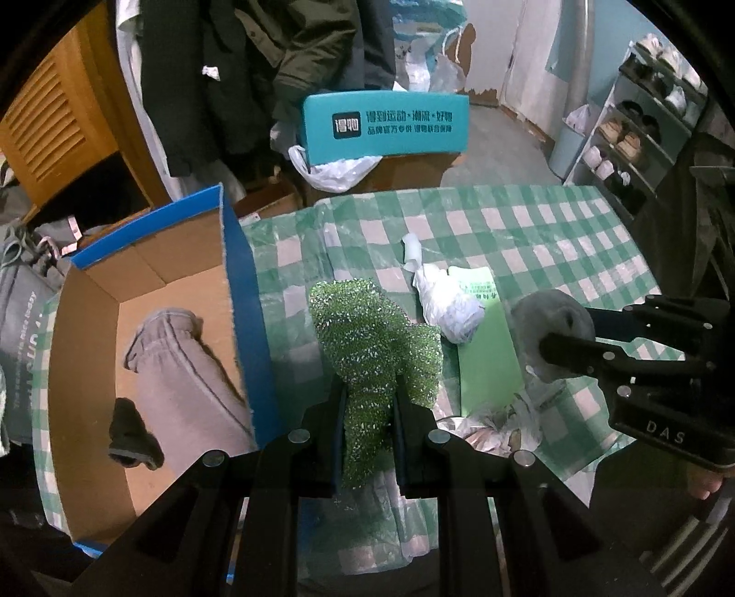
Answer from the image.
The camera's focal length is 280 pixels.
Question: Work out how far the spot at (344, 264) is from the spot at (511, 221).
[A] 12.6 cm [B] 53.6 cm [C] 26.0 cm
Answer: [C]

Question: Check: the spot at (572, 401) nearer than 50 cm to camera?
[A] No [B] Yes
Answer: [B]

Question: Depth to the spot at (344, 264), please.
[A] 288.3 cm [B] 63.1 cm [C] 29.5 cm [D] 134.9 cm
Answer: [C]

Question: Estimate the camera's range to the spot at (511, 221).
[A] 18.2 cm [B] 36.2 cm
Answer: [B]

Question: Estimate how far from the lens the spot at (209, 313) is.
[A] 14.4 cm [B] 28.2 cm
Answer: [B]

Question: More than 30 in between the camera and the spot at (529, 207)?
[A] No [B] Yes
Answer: [A]

